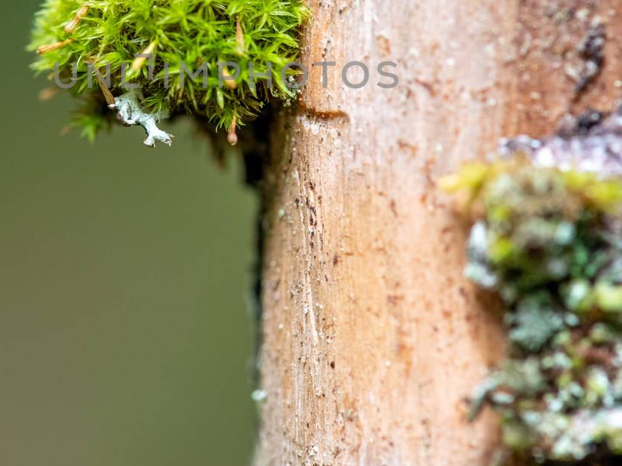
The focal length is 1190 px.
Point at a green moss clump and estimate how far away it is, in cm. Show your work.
Position in the image: (172, 27)
Edge pixels: (31, 41), (306, 13)
Span in pixels = sqrt((306 - 31)^2 + (41 - 13)^2) = 276 px
Physical span: about 3.0 cm
Distance from the camera = focal length * physical span / span in pixels = 1190 * 3.0 / 276 = 12.9 cm
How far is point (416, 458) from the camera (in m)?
0.116
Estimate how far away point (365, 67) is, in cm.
12.1
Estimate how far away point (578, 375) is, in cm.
10.9
